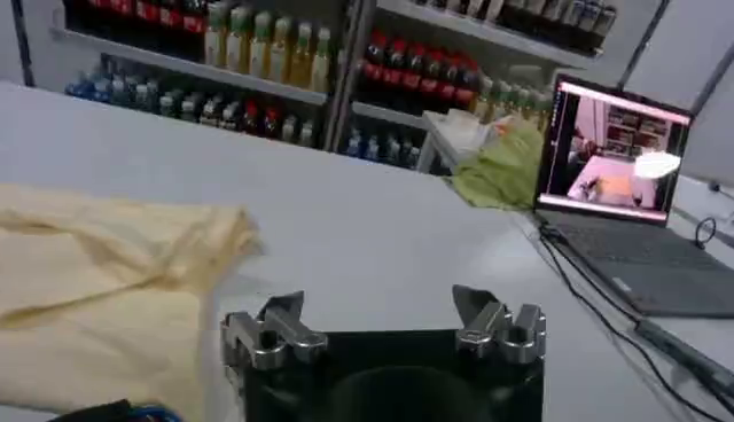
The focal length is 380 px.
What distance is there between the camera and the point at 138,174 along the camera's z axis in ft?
1.517

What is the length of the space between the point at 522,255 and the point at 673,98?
7.293 feet

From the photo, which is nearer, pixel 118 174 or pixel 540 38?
pixel 118 174

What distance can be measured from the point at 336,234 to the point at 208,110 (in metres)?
1.130

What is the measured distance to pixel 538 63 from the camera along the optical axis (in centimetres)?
168.5

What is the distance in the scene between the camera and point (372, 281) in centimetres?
40.2

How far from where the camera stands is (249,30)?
128.7cm

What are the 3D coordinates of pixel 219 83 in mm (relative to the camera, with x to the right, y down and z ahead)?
(-609, -541, 1513)

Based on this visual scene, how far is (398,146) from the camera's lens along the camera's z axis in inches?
58.79

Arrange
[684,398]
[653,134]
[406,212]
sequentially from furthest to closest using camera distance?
[653,134], [406,212], [684,398]

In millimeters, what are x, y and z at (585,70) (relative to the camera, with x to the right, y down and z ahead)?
(846, -584, 1487)

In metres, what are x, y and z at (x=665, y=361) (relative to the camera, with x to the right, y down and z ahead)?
(0.323, 0.157, 0.412)

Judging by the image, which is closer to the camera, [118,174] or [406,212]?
[118,174]

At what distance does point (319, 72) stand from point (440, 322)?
117.2cm

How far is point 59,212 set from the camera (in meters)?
0.364

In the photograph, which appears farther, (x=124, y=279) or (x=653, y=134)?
(x=653, y=134)

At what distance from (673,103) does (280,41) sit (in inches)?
84.54

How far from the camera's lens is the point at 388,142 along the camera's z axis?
1520 millimetres

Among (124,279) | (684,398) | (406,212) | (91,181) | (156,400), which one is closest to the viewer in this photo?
(156,400)

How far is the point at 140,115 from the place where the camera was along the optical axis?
24.35 inches

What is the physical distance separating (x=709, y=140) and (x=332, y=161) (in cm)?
246.9

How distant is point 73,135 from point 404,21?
52.04 inches

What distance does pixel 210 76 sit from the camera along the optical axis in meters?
1.295
